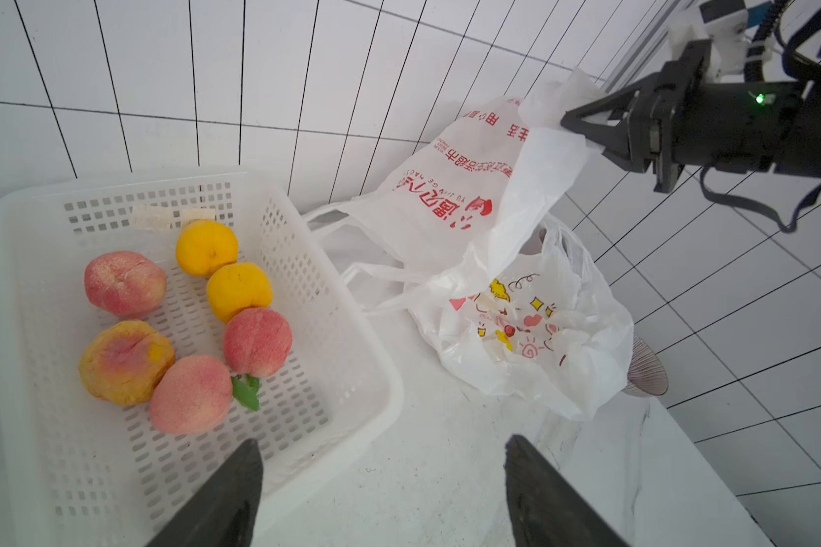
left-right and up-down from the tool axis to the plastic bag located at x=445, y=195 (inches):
right: 4, down: 2
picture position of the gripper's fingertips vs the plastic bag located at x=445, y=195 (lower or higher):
lower
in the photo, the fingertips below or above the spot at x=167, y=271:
below
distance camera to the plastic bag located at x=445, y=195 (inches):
19
